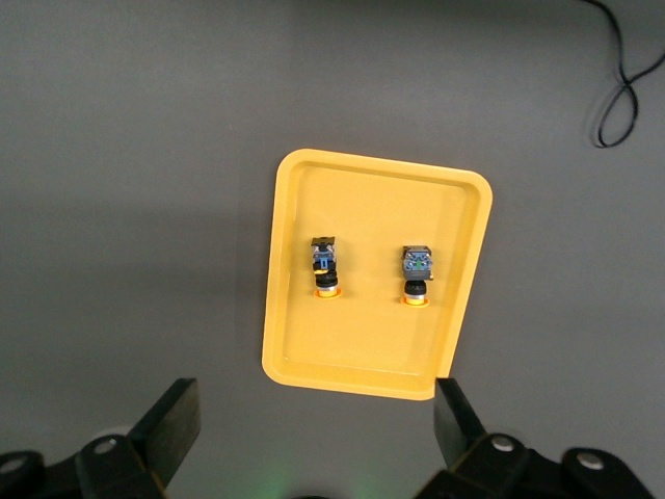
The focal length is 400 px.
Prompt: More than 60 centimetres wide: is that true of the yellow tray? Answer yes or no.
Response: no

